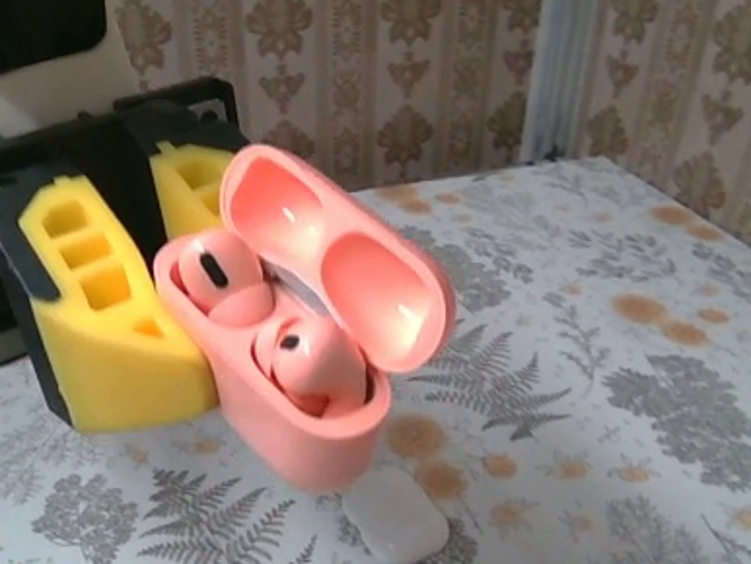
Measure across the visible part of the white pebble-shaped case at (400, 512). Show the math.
True size ≈ 4.4 cm
Endpoints: (364, 542), (424, 493)
Apparent size = √((424 - 364)² + (542 - 493)²) = 77 px
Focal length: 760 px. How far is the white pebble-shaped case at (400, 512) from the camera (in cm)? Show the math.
Distance = focal length · true size / apparent size = 760 · 4.4 / 77 = 43.4 cm
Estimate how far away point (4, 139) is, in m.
0.194
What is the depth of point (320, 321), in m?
0.134
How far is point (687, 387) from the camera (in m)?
0.517
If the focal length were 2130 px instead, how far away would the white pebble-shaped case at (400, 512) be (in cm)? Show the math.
Distance = focal length · true size / apparent size = 2130 · 4.4 / 77 = 121.7 cm
